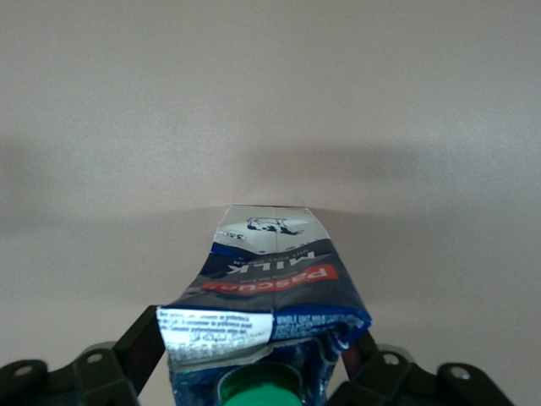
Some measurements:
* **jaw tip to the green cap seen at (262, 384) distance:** 0.059 m
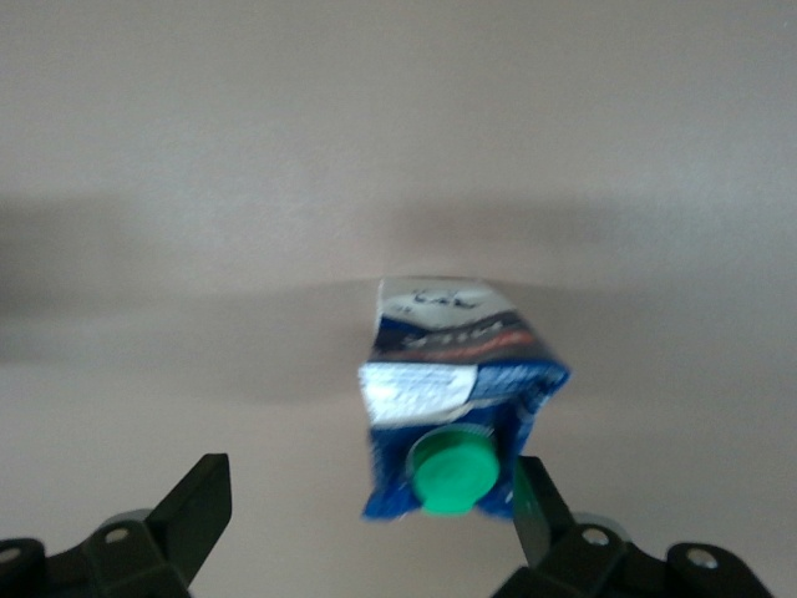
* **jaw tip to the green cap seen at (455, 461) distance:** 0.030 m
